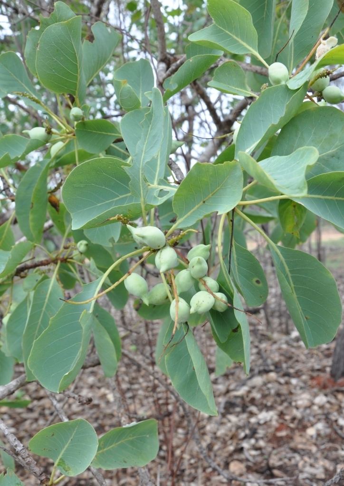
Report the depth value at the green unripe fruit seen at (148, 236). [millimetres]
592 millimetres
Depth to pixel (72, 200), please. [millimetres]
621 millimetres
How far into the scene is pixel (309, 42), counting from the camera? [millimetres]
726 millimetres
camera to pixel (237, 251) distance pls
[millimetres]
766 millimetres
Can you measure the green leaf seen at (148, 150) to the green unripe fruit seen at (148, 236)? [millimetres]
87 millimetres
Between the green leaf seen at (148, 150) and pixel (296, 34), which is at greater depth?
pixel (296, 34)
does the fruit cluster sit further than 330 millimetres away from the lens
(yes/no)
yes
